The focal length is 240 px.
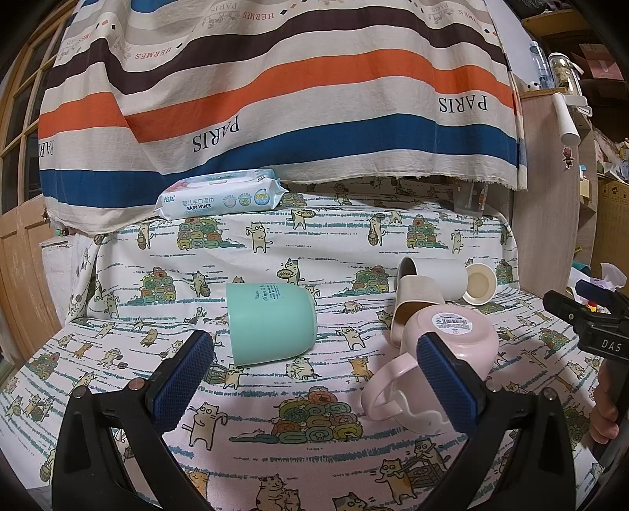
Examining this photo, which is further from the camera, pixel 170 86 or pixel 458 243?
pixel 458 243

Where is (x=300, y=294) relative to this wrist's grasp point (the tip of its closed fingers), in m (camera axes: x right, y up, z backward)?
(-0.013, 0.002, -0.120)

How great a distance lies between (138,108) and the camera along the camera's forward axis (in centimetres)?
27.9

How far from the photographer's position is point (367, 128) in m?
0.376

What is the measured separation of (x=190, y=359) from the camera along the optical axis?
0.084 m

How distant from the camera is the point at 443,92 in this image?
36.3cm

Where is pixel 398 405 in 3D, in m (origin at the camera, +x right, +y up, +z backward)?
(0.071, -0.119, -0.169)

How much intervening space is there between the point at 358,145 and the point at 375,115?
0.066 m

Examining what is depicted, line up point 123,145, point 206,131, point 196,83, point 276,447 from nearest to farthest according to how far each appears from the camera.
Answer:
point 276,447
point 123,145
point 196,83
point 206,131

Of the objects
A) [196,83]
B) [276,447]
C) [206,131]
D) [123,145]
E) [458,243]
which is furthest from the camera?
[458,243]

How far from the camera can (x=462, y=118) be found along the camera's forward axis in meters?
0.362

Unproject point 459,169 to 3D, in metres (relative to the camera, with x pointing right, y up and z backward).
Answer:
(0.305, 0.194, -0.410)

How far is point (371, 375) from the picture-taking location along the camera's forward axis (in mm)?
233

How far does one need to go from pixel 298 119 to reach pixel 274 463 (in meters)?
0.471

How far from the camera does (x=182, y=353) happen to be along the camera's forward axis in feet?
0.273

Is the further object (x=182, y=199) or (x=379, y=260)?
(x=379, y=260)

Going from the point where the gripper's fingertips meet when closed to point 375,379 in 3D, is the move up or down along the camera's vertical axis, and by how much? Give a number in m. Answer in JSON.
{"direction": "down", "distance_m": 0.048}

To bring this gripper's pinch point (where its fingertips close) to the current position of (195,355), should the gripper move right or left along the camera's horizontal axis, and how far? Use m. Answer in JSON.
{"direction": "left", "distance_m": 0.050}

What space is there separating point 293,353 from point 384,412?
11.6cm

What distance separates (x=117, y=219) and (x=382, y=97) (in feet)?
1.651

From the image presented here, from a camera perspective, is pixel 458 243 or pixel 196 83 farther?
pixel 458 243

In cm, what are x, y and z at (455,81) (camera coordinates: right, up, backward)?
(30.1, 38.2, -33.5)

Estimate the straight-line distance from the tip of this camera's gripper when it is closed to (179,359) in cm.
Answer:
7.3

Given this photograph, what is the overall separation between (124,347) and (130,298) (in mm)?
137

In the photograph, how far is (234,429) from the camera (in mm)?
163

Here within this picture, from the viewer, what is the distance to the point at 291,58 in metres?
0.323

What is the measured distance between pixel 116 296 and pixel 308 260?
37.5 centimetres
